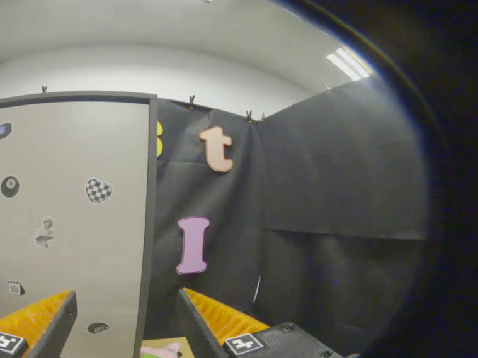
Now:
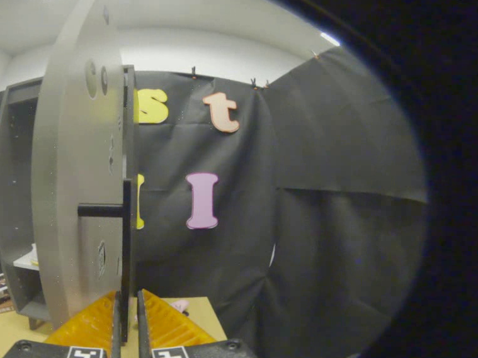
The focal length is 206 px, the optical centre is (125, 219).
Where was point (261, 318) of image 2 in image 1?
hidden
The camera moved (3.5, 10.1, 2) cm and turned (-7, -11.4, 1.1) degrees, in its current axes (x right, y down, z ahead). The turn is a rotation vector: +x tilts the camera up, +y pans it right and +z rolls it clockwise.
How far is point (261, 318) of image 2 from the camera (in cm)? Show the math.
In image 1: hidden, so can't triangulate
Estimated depth ≈ 82.0 cm
